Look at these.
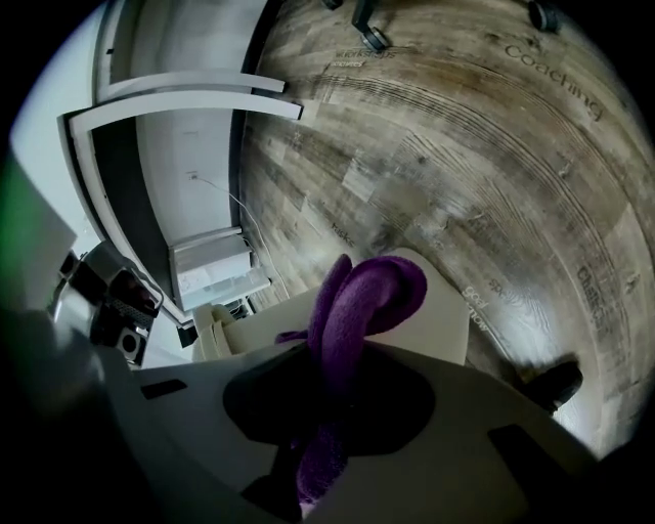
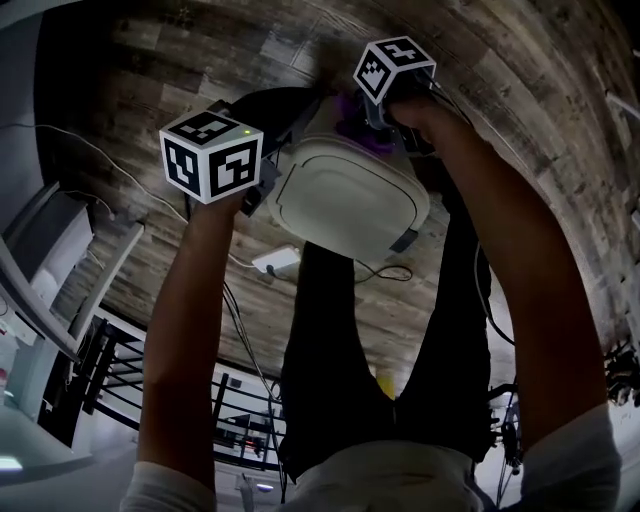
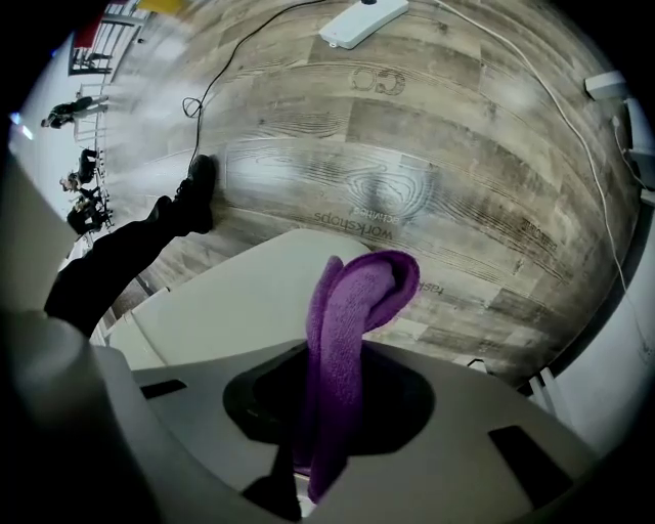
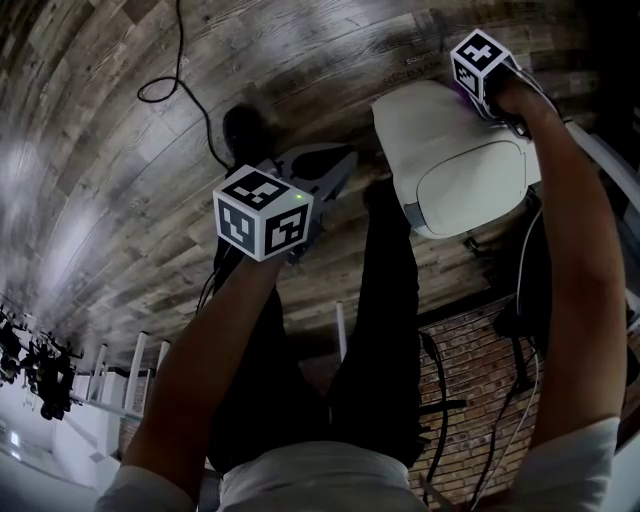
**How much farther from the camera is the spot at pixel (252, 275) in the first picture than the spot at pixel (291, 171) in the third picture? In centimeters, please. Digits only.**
133.9

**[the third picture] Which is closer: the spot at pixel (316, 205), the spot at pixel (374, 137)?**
spot at pixel (374, 137)

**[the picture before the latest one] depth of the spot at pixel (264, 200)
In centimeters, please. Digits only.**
38.6

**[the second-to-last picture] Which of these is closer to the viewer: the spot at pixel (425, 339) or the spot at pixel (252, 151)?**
spot at pixel (252, 151)

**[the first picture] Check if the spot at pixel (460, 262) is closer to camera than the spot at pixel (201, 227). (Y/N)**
Y

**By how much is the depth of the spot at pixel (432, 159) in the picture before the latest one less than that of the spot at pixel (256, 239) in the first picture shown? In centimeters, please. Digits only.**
92.4

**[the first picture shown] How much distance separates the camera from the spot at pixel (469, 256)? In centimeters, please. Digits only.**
24.1

